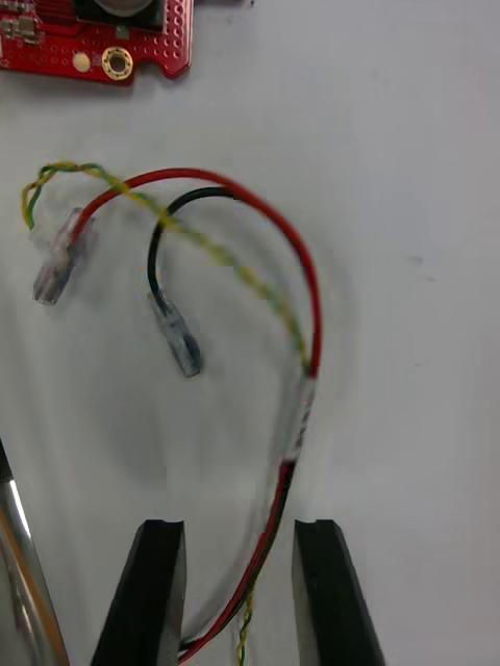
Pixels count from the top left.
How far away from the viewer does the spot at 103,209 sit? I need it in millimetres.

95 mm.

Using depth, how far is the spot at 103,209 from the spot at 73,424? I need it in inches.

2.2 in.

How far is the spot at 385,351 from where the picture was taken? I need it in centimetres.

10.8 cm.

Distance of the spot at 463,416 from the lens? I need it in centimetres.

11.4 cm.

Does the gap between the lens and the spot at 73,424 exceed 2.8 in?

Yes.

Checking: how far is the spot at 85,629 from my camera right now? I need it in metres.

0.131 m.

